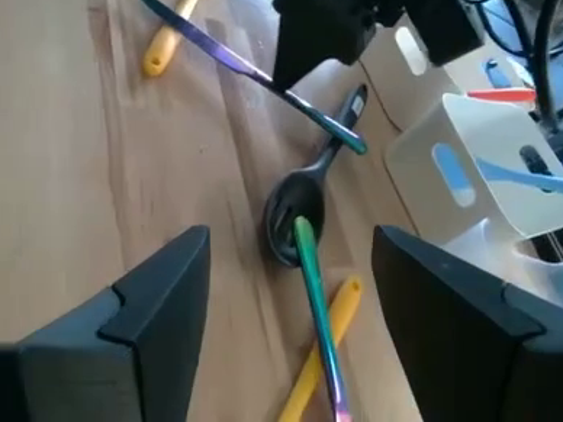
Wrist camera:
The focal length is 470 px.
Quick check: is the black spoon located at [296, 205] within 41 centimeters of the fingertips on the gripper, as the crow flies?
yes

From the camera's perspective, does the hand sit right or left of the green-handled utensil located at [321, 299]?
left

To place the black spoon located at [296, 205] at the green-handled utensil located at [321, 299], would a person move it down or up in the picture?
down

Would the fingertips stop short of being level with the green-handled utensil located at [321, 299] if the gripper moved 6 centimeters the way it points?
yes

